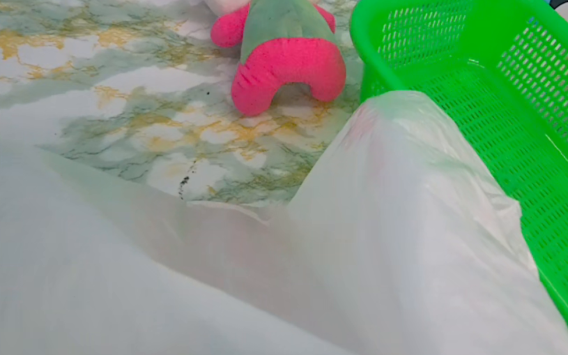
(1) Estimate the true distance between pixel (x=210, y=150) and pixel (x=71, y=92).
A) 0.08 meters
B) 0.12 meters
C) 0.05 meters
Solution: B
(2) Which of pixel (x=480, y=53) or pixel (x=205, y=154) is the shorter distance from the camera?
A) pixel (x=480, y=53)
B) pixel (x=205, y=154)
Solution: B
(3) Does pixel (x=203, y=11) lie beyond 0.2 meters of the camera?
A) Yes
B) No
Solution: A
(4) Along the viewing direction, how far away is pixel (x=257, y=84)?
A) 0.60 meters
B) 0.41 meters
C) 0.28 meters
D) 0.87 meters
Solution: B
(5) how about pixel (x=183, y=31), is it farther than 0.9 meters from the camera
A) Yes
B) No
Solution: B
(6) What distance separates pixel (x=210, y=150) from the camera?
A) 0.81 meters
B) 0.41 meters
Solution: B
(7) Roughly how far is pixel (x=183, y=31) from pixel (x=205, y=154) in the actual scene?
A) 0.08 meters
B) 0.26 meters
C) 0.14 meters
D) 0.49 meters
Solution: C
